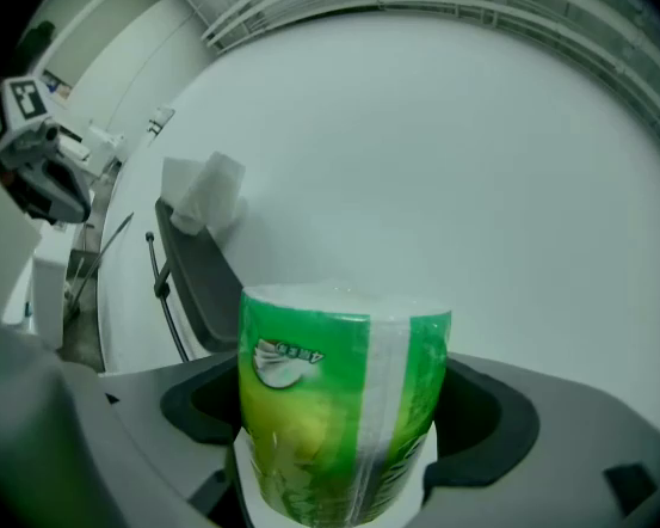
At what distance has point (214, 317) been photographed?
15.1 centimetres

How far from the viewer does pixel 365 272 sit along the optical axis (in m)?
0.192

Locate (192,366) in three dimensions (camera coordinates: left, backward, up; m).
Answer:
(0.072, -0.074, -0.052)

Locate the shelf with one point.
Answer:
(204, 278)

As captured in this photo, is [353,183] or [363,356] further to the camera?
[353,183]

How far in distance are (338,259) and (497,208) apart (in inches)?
7.81

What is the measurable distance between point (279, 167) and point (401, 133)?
19.9cm

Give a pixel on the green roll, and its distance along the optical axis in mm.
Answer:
(343, 404), 61 mm

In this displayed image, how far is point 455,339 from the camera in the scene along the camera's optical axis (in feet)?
0.482

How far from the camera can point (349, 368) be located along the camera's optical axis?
6.2cm

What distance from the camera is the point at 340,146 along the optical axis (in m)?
0.247

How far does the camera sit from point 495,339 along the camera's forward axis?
5.19 inches

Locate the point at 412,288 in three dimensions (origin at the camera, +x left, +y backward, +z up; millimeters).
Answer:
(-84, -173, -25)

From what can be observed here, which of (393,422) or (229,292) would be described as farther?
(229,292)

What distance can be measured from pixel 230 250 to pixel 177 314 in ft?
0.613

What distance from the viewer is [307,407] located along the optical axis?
6.3 cm

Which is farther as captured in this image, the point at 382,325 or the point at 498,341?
the point at 498,341

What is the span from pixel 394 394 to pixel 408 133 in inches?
11.91

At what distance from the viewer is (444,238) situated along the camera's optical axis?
172mm
